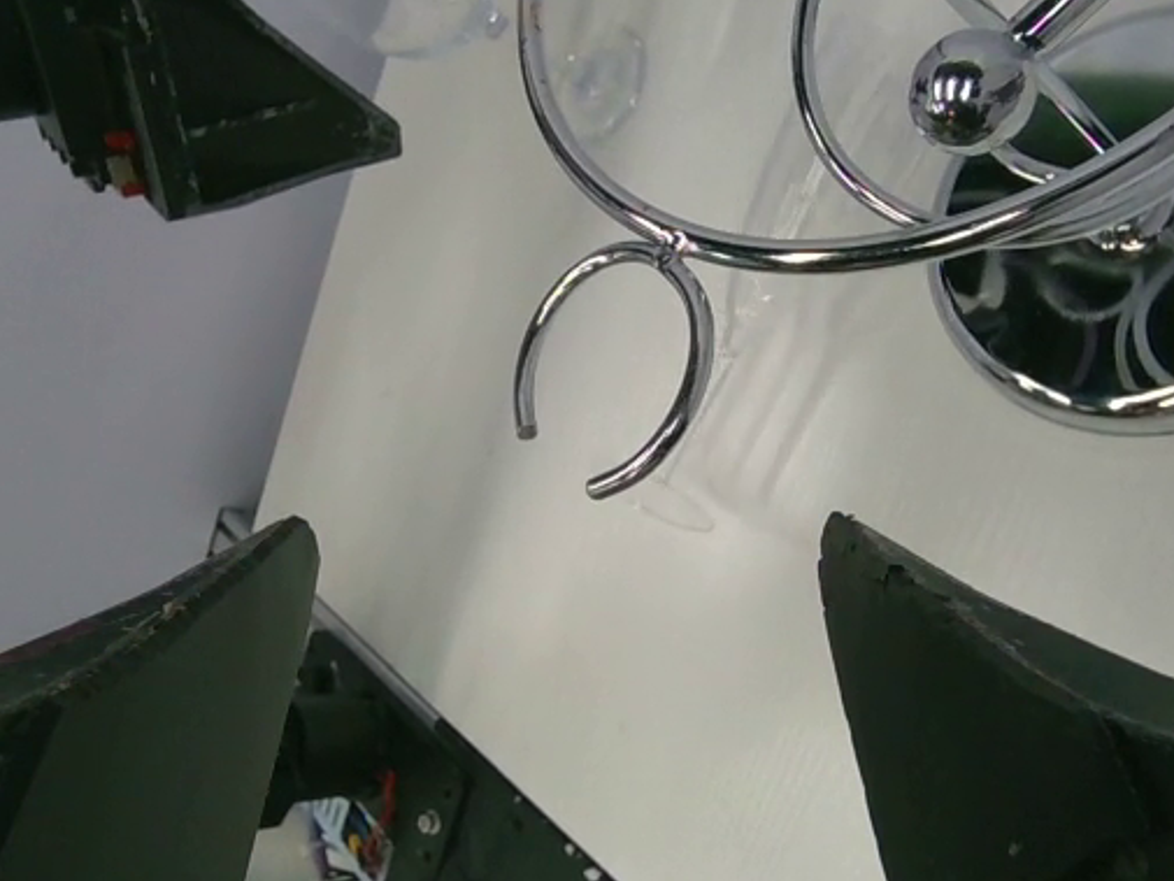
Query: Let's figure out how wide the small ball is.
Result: 13 millimetres
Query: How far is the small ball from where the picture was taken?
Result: Somewhere near 98 millimetres.
